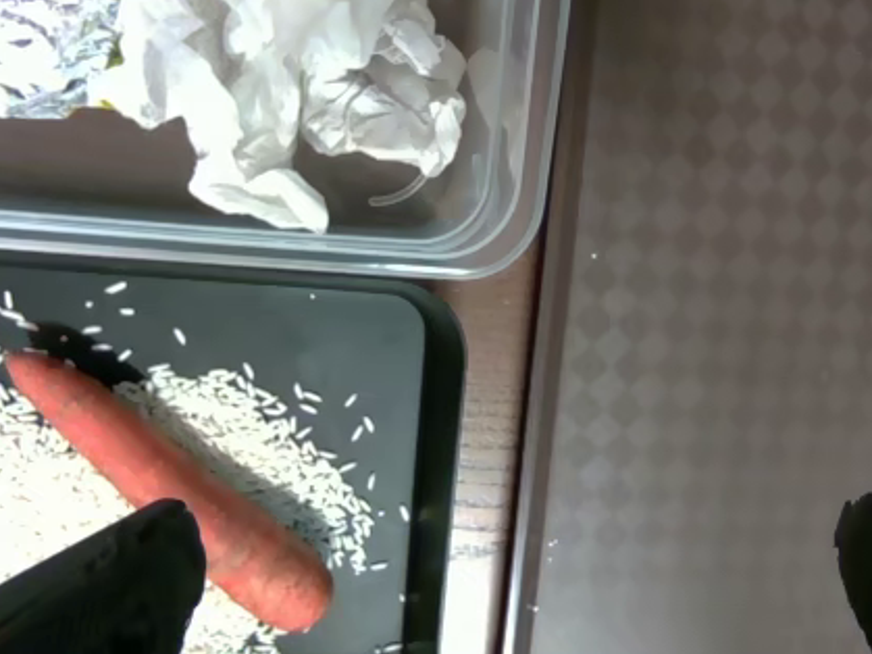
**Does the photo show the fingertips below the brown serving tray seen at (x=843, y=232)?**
Yep

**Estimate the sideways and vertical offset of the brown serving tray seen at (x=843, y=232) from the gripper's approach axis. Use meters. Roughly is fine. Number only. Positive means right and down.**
(+0.14, +0.03)

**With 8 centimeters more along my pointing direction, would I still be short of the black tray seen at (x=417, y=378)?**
Yep

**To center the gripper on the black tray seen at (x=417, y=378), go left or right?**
left

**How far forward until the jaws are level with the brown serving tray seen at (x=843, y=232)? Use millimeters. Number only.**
198

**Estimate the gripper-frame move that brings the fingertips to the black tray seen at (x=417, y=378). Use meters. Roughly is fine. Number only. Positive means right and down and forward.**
(-0.04, +0.07, +0.14)

